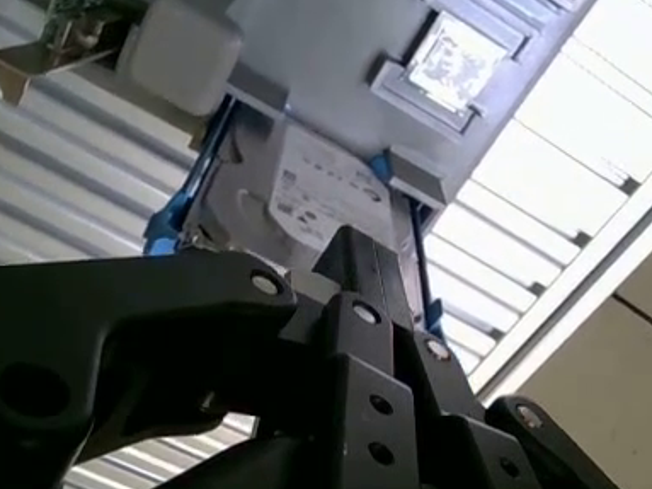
### Tell me how far into the scene the point at 128,483 sits, measured from the camera.
The distance from the camera to the point at 128,483 is 49 centimeters.

### Guess how far the point at 67,430 is from the lens.
In camera coordinates, the point at 67,430 has a depth of 7 centimeters.

### If I'm looking through this camera, how far away is the point at 145,431?
Seen from the camera, the point at 145,431 lies at a depth of 10 centimeters.

### Determine whether the point at 635,326 or the point at 373,251 is closer to the camera.
When the point at 635,326 and the point at 373,251 are compared by distance to the camera, the closer is the point at 373,251.

### Please report the distance between the lens and the point at 302,181.
Along the camera's viewing axis, the point at 302,181 is 30 centimeters out.

### Depth of the point at 511,171 from the viewer?
The point at 511,171 appears at a camera distance of 37 centimeters.

### How long would a straight line from the point at 145,431 to the point at 302,181 be?
A straight line from the point at 145,431 to the point at 302,181 would be 21 centimeters long.

